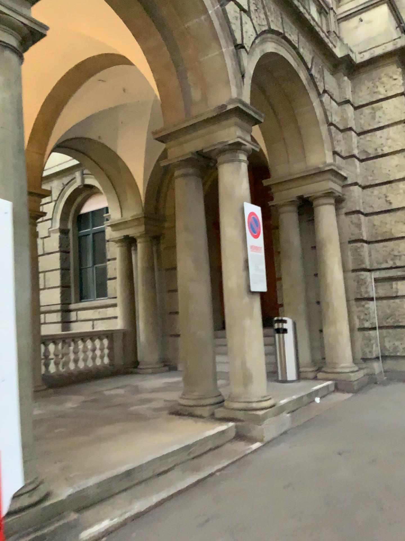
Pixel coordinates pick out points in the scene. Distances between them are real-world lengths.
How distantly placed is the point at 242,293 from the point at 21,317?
2.72 m

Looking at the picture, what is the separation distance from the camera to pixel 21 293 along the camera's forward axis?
2744 mm

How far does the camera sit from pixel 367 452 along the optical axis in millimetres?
4121

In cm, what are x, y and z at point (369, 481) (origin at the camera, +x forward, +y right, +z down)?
(350, 131, 169)

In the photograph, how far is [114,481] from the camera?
3.33m

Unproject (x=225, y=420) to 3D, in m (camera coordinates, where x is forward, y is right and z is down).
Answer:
(4.84, 0.26, 1.68)

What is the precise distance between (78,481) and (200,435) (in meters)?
1.42

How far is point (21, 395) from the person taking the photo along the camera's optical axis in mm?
2666

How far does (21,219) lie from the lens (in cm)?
279

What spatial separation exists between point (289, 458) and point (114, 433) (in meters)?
1.68

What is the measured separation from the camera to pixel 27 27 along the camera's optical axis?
2.94 meters

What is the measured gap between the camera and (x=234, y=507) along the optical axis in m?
3.18

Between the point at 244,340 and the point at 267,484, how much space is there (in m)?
1.66

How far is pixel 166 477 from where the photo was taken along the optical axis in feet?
12.0

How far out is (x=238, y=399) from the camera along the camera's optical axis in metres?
4.89

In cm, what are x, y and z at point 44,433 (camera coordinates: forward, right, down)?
(436, -153, 164)
